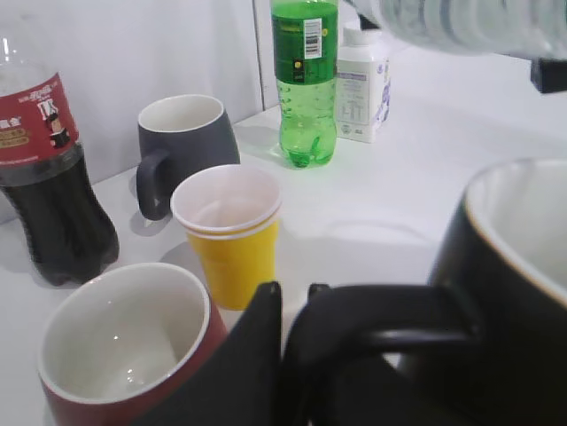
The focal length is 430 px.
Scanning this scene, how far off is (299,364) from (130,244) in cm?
33.4

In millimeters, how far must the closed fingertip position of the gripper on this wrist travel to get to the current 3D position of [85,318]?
149

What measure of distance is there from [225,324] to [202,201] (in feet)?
0.29

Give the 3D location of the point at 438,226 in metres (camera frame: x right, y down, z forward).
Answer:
(0.132, 0.024, 0.372)

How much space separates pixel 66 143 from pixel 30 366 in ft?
0.48

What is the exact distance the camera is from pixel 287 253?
35.7 centimetres

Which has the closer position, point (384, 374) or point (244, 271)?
point (384, 374)

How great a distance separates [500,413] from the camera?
0.07 metres

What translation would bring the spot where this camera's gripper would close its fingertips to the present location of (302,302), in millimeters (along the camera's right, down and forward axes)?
(11, 39, 194)

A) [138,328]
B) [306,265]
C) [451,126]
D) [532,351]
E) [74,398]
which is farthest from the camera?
[451,126]

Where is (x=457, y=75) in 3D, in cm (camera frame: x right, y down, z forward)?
(25.2, -17.7, 63.6)

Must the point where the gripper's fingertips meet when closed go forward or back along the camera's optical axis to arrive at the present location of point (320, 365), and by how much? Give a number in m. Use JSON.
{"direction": "back", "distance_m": 0.050}

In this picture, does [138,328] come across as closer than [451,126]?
Yes

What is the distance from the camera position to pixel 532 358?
6.6 cm

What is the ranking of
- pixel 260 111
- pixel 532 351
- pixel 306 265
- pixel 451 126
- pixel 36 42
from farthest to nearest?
pixel 260 111, pixel 451 126, pixel 36 42, pixel 306 265, pixel 532 351

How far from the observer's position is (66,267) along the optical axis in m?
0.33

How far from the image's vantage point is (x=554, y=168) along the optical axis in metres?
0.10

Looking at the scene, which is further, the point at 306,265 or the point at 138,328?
the point at 306,265

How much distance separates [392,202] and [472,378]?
33.6 cm

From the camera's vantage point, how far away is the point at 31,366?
285 mm

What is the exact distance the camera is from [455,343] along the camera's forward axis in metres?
0.07

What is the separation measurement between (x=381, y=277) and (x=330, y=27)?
8.58 inches

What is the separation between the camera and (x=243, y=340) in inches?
3.41

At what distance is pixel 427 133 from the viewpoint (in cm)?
50.5

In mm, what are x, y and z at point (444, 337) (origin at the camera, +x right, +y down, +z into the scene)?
(25, 22, 68)

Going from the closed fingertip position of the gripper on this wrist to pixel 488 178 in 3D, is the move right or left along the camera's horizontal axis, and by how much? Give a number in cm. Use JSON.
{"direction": "right", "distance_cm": 4.3}

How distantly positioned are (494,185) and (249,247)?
0.624ft
